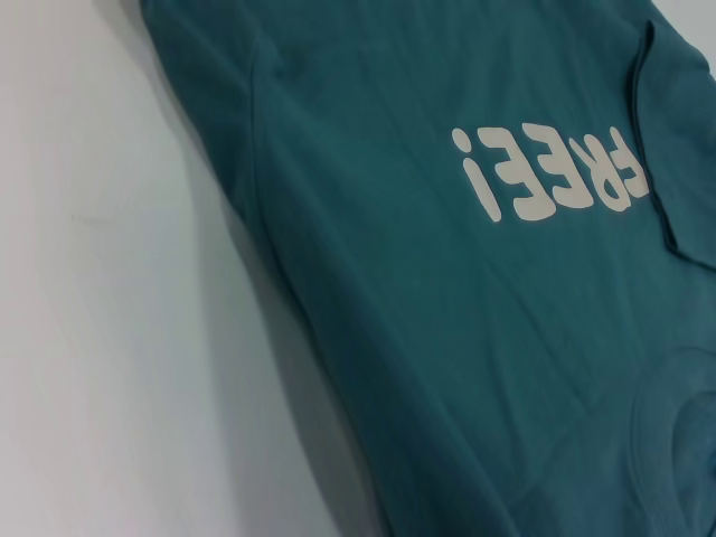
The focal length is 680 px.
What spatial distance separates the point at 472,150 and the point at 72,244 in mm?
201

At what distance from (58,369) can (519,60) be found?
0.321 metres

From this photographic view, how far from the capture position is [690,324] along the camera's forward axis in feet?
1.235

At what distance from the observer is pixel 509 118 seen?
1.212 feet

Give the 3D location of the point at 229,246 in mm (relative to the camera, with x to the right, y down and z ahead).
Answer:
(-41, -9, 232)

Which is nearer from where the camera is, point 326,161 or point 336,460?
point 336,460

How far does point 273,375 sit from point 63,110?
4.26 inches

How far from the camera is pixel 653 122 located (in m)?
0.465

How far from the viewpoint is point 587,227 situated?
0.363 m

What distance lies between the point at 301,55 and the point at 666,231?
253mm

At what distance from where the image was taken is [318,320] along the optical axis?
0.224 m

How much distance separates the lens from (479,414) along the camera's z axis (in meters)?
0.252

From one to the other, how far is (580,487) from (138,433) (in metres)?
0.171

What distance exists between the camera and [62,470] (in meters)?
0.173

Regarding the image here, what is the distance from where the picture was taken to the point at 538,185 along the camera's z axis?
13.99 inches

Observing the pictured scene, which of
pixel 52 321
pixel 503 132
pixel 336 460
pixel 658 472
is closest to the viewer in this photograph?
pixel 52 321

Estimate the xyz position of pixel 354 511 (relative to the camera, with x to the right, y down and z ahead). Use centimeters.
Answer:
(0.1, 7.5, 21.4)

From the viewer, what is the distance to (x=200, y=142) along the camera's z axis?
24.5 cm

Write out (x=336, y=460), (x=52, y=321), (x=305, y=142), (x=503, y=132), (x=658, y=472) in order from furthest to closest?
(x=503, y=132), (x=658, y=472), (x=305, y=142), (x=336, y=460), (x=52, y=321)

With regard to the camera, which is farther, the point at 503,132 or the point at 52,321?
the point at 503,132

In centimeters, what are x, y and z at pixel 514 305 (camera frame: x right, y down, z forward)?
(7.1, 1.4, 29.6)

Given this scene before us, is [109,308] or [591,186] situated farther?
[591,186]

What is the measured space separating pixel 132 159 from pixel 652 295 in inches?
10.97
